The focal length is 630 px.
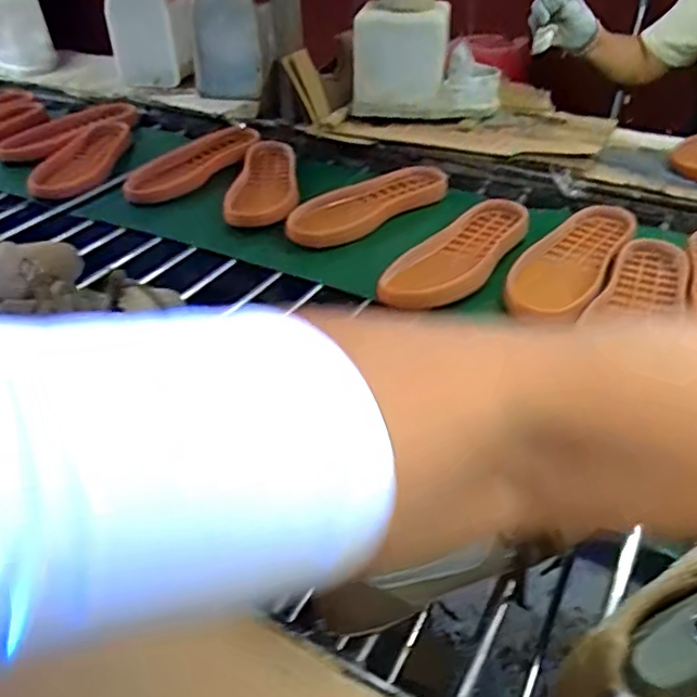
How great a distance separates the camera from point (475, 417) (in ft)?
0.643

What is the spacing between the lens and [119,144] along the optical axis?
121.5cm

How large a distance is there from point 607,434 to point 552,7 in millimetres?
1149

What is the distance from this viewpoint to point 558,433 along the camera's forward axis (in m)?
0.196

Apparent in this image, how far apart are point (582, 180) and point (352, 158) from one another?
0.397 meters

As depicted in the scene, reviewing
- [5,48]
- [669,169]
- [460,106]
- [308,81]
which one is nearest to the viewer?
[669,169]

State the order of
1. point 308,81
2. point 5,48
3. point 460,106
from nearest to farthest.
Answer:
point 460,106, point 308,81, point 5,48

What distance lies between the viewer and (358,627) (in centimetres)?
43.9

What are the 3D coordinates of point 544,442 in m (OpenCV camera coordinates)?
(0.062, 0.030, 0.198)

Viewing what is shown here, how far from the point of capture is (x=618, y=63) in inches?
49.83

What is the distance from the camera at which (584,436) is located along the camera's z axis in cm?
19.6

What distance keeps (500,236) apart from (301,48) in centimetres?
58.2

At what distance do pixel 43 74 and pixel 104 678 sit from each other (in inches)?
53.28

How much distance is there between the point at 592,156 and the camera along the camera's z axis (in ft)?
3.262

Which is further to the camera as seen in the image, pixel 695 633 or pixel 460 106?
pixel 460 106

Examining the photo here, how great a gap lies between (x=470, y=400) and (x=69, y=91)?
4.871 feet

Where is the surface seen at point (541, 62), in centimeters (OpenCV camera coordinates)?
(35.2, -52.3, 116.3)

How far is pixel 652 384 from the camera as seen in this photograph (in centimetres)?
19.1

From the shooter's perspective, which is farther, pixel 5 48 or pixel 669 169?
pixel 5 48

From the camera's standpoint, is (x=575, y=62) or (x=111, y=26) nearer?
(x=575, y=62)

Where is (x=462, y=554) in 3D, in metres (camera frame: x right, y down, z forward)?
(0.079, 0.142, 0.433)

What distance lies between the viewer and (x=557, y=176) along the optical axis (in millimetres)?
1010

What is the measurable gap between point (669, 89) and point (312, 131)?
0.750 metres
